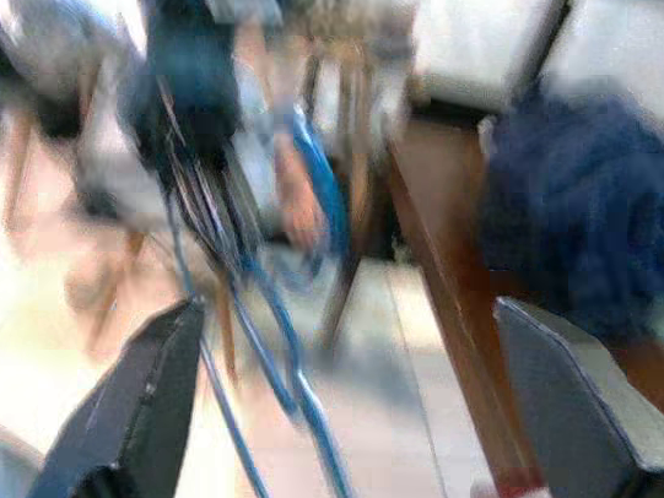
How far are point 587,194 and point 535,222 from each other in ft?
0.195

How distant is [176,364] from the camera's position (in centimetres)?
8.9

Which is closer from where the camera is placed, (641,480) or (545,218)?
(641,480)

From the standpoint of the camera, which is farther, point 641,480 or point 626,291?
point 626,291

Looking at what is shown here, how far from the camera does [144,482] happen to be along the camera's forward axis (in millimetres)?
72

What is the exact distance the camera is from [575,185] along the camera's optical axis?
0.558m

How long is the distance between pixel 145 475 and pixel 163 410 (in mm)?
11

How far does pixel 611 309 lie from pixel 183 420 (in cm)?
58.8

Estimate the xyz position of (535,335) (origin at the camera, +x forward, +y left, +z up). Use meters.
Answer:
(0.098, -0.039, -0.017)

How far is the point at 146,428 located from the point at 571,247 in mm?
580

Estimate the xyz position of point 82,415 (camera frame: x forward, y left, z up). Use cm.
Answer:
(7.5, 3.8, -2.5)

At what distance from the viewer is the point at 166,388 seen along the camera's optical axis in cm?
8.2

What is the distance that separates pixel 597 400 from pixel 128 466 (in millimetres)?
70

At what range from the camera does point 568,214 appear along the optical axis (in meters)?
0.555

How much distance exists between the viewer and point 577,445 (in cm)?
8.2

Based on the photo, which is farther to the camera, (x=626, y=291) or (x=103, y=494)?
(x=626, y=291)

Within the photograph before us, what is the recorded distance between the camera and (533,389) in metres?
0.099

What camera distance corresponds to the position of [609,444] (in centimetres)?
7.4

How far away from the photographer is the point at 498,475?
425 mm

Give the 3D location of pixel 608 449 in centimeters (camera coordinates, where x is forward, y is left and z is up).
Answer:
(7.4, -4.0, -2.9)
